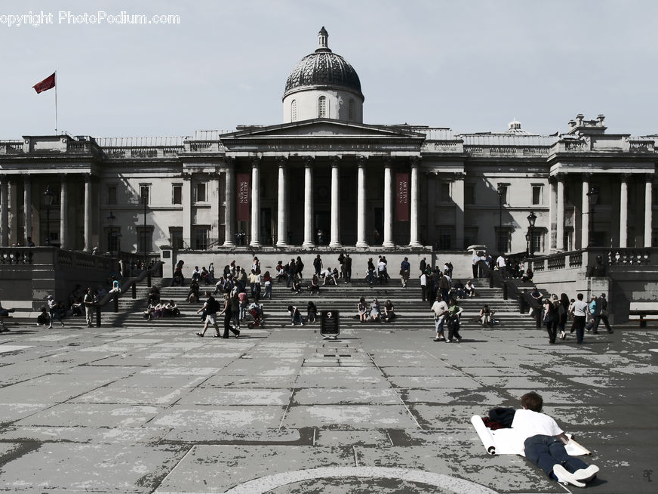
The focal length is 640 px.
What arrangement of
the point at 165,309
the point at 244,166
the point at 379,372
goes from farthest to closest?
1. the point at 244,166
2. the point at 165,309
3. the point at 379,372

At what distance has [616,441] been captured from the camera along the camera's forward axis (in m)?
8.20

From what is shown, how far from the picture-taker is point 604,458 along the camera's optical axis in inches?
292

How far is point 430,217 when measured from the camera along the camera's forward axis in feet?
194

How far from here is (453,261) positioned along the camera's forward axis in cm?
4923

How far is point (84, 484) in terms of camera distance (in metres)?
6.43

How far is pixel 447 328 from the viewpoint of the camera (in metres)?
28.6

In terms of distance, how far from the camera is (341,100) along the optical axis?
60564 mm

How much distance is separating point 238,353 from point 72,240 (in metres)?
48.1

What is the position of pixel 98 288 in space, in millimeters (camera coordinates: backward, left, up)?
(-39296, 14054, -2506)

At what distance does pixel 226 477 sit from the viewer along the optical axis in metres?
6.66

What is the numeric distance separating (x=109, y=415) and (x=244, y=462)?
3426 mm

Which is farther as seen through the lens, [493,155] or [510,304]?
[493,155]

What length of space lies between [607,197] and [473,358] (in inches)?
1932

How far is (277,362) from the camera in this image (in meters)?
16.3

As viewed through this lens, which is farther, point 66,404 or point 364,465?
point 66,404

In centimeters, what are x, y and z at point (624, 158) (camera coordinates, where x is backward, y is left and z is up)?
(-5847, -2677, 804)

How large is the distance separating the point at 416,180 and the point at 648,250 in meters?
24.3

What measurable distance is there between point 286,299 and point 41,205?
1397 inches

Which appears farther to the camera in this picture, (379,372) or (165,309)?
(165,309)

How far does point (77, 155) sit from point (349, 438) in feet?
188

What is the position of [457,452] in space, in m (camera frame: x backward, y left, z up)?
(-7.66, -1.53, -2.44)

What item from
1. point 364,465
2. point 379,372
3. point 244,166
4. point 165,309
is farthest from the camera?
point 244,166
